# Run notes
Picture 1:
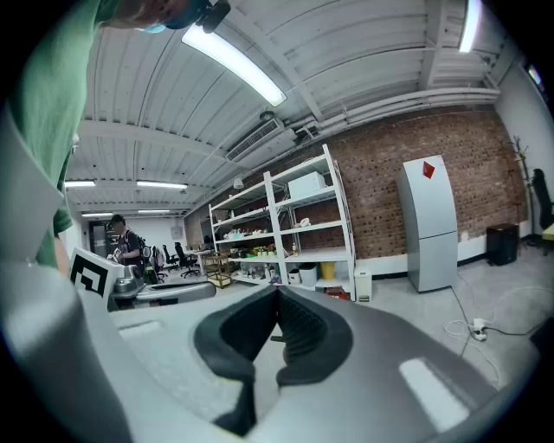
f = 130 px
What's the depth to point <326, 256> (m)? 1.64m
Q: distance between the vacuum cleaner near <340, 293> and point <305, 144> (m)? 2.36m
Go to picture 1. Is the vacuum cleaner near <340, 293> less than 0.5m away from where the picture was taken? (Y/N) N
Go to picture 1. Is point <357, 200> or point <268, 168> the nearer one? point <357, 200>
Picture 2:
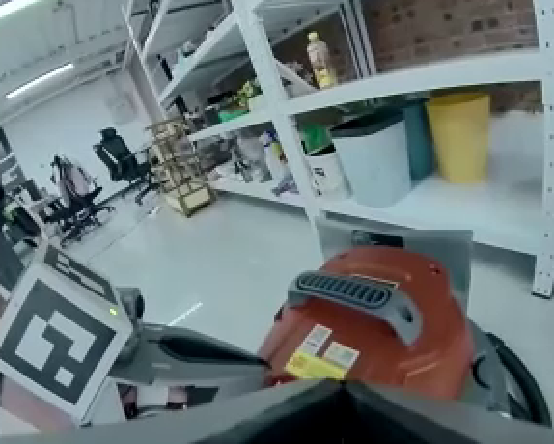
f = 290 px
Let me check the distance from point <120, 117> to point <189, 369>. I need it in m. 7.27m
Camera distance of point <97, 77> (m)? 5.72m
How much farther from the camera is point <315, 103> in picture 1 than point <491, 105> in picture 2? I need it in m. 0.48m
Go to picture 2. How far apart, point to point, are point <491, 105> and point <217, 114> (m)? 1.66m
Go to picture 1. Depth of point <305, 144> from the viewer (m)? 2.18m
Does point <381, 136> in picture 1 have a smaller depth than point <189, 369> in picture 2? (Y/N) N
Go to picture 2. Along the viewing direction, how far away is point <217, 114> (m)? 1.99m
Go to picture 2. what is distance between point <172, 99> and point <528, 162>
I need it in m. 2.80m
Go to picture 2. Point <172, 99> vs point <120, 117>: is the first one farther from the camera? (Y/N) N
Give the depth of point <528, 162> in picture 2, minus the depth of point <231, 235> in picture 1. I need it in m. -1.84m
